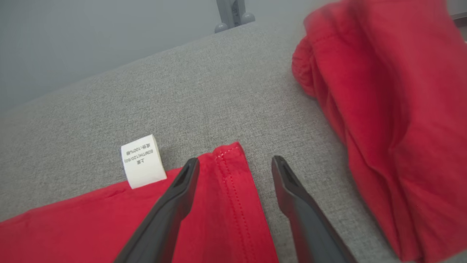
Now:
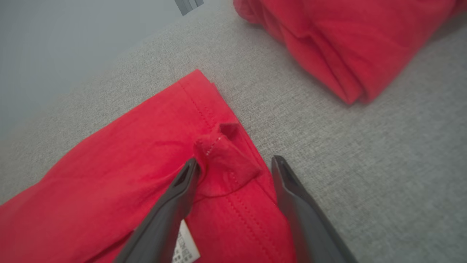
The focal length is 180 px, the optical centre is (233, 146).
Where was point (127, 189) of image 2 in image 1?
out of view
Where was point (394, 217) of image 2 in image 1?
out of view
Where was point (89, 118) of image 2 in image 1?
[106, 146]
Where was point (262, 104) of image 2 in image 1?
hidden
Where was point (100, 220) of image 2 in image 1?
out of view
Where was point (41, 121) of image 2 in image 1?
[52, 123]
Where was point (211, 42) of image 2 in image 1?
[255, 98]
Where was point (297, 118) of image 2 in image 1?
hidden
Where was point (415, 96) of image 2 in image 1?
out of view
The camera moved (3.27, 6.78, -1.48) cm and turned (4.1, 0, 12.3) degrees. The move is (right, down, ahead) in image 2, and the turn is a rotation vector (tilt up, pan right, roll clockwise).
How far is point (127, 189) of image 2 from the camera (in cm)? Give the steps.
In image 1: out of view, so can't triangulate
Estimated depth ~ 10.5 cm
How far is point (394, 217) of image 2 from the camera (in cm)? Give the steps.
In image 1: out of view, so can't triangulate
Estimated depth ~ 7.6 cm
